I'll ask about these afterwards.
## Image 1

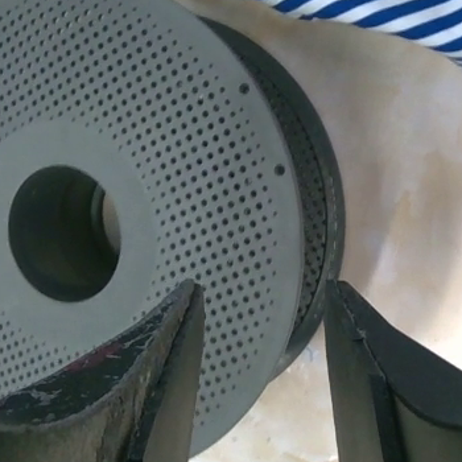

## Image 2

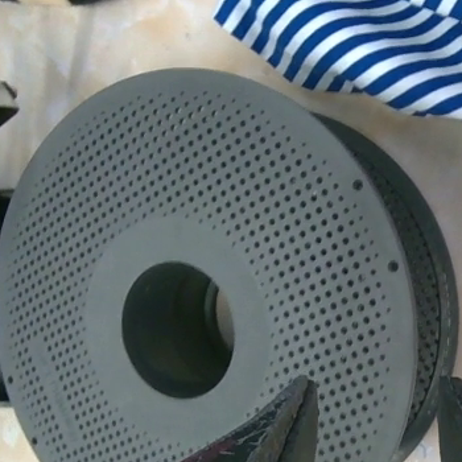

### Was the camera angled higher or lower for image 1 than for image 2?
lower

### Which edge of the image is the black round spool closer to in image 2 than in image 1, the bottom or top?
bottom

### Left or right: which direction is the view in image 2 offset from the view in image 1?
left

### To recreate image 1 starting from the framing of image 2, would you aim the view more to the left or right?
right

